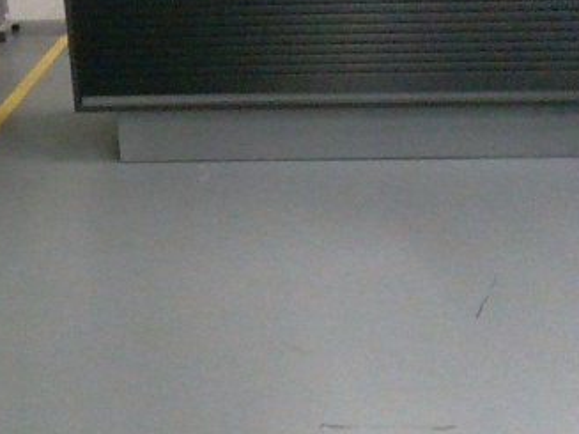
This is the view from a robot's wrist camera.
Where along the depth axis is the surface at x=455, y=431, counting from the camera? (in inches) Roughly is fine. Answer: 38 in
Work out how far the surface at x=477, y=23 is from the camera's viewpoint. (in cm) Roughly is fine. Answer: 171 cm
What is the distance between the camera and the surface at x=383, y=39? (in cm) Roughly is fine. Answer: 170 cm
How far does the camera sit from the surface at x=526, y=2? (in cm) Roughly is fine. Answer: 170 cm
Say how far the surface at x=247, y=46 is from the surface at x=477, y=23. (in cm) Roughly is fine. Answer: 51 cm
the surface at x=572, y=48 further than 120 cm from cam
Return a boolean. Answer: true
